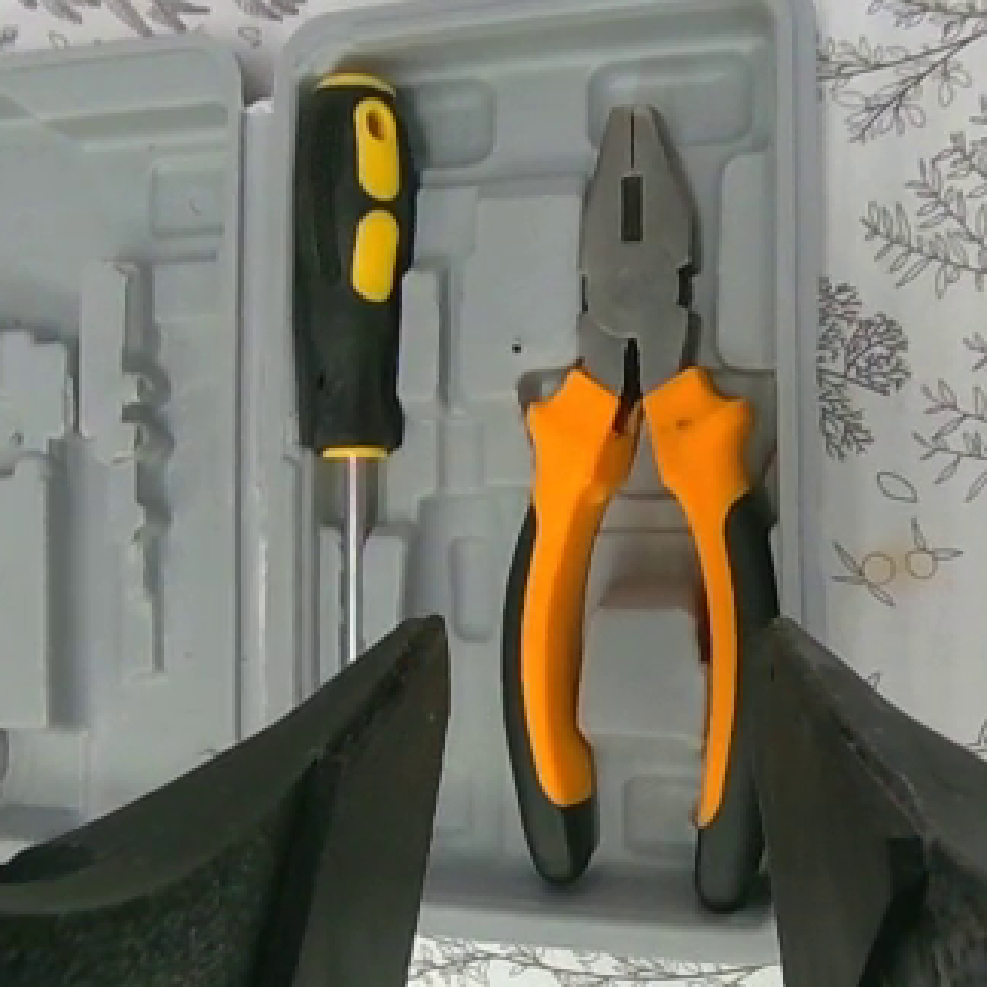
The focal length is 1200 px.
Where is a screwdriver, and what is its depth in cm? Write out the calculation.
Pixel: (351, 144)
Edges: (297, 367), (397, 369)
Size in pixels = √((397 - 297)² + (369 - 367)²) = 100 px
True size ≈ 2.2 cm
Depth = focal length · true size / size in pixels = 1200 · 2.2 / 100 = 26.4 cm
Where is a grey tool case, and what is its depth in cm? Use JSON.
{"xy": [53, 488], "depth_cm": 28.8}
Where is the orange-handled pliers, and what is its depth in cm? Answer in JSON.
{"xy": [635, 367], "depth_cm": 24.6}
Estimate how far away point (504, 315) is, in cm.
25.4
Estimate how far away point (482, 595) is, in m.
0.266
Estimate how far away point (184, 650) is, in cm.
28.8
